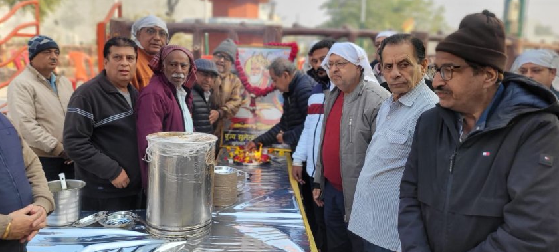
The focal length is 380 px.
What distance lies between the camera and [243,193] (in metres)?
2.88

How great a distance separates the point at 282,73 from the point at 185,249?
7.81 ft

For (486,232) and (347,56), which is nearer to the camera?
(486,232)

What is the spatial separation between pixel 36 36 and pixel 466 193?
144 inches

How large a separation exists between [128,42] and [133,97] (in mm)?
395

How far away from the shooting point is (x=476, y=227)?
1.45 meters

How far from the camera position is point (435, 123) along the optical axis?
5.39 ft

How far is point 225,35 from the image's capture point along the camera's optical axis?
8389 mm

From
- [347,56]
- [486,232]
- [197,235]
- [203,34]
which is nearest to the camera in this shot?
[486,232]

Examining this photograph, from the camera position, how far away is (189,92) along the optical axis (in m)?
3.05

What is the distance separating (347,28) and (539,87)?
7023 mm

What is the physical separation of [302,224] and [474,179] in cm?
116

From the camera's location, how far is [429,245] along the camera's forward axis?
1.62 metres

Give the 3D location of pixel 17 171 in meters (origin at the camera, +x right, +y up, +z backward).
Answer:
(-1.22, -0.21, -1.77)

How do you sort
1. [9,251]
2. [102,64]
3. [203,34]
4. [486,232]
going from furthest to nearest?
[203,34] > [102,64] > [9,251] > [486,232]

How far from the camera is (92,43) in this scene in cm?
2618

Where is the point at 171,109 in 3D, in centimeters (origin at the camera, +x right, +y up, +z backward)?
(-74, 11, -261)

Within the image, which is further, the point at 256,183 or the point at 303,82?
the point at 303,82

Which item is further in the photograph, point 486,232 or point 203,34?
point 203,34

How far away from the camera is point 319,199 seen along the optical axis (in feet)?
10.1

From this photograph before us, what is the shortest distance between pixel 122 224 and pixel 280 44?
3.50 meters

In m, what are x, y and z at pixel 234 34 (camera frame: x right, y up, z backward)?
(-0.81, 1.63, -6.81)

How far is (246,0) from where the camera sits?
12.6 meters
